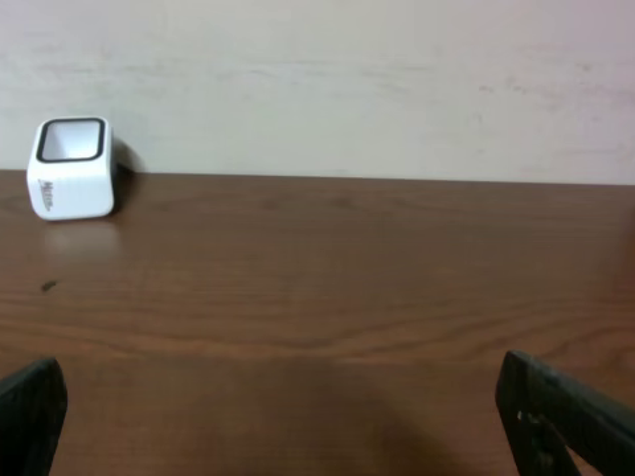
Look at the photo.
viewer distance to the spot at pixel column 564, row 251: 48.1 centimeters
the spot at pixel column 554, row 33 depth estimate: 54.6 centimeters
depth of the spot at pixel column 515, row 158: 62.6 centimeters
